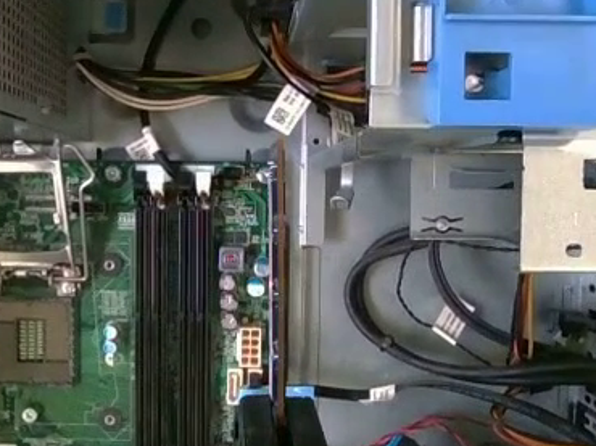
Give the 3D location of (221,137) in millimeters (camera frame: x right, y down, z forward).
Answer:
(-37, -41, 307)

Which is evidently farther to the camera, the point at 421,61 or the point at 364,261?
the point at 364,261

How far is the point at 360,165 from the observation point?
1.041 feet

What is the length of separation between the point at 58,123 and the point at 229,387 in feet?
0.465

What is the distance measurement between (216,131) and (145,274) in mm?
77

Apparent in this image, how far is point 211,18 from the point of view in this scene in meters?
0.304

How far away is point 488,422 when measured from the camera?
12.67 inches

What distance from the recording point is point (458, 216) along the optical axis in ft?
0.868

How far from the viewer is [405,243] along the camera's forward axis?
308mm

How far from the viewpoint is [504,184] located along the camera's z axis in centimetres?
26.6

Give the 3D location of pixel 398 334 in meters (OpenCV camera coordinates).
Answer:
(0.049, 0.055, 0.323)

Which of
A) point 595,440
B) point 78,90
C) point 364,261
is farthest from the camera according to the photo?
point 364,261

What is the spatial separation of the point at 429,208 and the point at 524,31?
0.120 metres

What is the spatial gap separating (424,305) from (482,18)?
0.197 meters

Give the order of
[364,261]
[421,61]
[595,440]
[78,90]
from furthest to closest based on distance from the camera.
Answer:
[364,261]
[78,90]
[595,440]
[421,61]

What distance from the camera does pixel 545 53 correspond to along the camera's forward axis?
0.493 feet

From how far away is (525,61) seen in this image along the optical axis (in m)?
0.150

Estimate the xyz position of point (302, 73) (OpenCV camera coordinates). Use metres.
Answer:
(0.001, -0.063, 0.268)

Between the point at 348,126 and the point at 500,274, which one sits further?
the point at 500,274

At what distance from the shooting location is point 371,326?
1.029ft

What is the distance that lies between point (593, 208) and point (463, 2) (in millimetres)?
59

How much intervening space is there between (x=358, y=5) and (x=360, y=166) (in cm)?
12.0

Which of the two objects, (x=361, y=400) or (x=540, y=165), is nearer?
(x=540, y=165)
